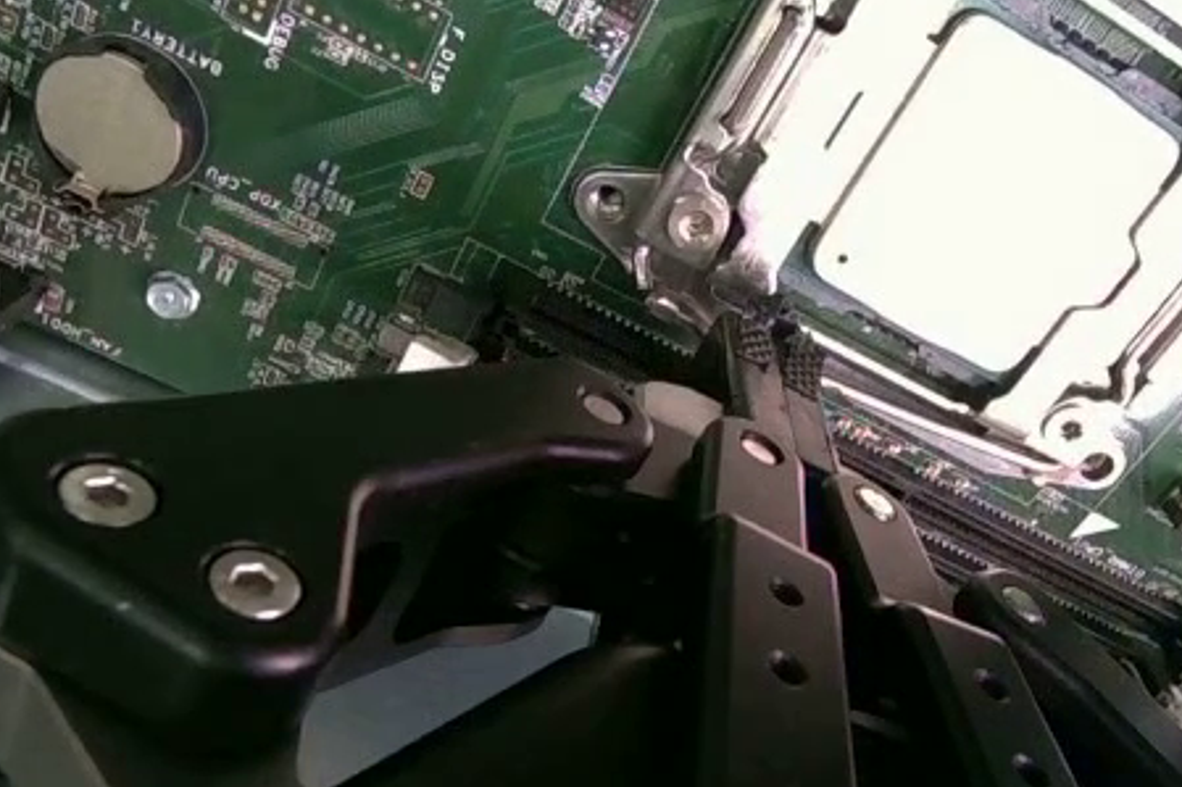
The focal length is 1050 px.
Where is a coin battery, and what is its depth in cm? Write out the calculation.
Position in the image: (117, 125)
Edge pixels: (46, 150), (191, 81)
Apparent size = √((191 - 46)² + (150 - 81)²) = 161 px
Actual size ≈ 2.3 cm
Distance = focal length · actual size / apparent size = 1050 · 2.3 / 161 = 15.0 cm
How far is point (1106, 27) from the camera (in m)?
0.141
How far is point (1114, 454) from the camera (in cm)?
17.5
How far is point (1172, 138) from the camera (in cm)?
14.4
